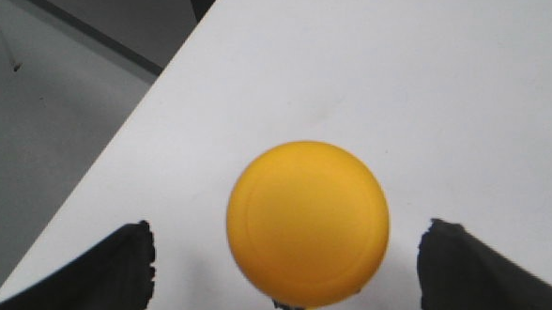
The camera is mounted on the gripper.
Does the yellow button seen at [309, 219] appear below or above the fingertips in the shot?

Above.

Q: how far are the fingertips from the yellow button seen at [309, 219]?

1.9 cm.

